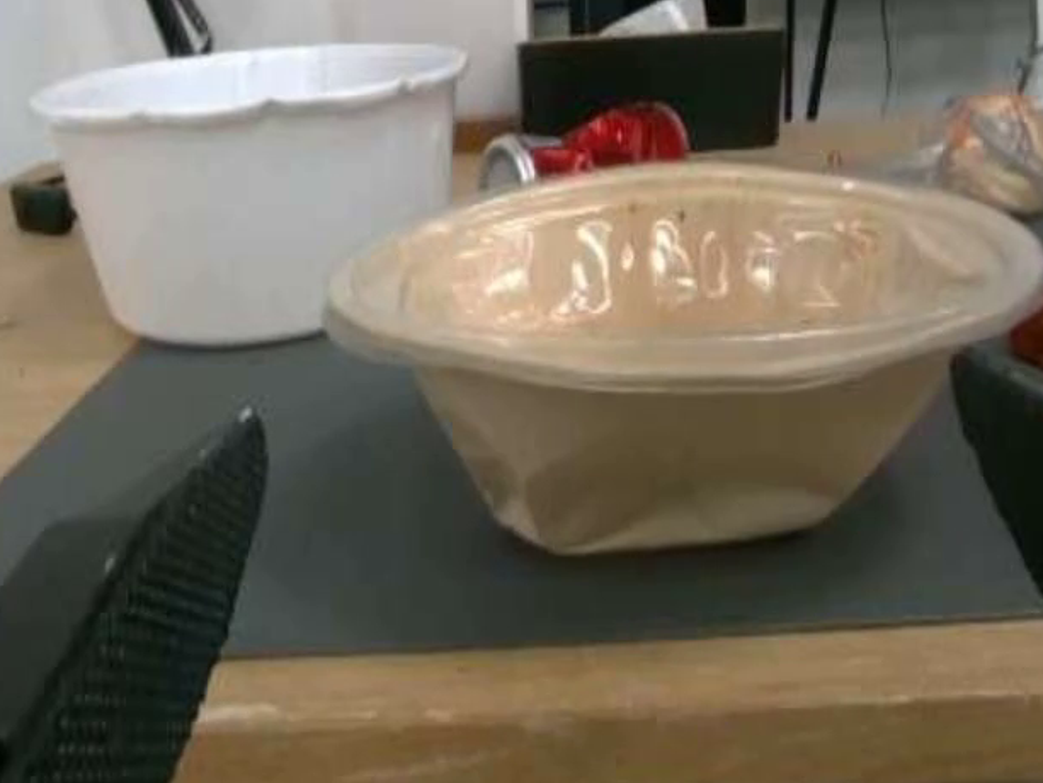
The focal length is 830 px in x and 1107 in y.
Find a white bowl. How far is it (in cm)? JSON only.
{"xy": [254, 181], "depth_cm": 37.2}
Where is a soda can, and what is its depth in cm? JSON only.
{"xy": [586, 142], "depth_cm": 53.0}
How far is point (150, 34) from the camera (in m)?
0.793
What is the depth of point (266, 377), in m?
0.378
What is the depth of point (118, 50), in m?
0.795
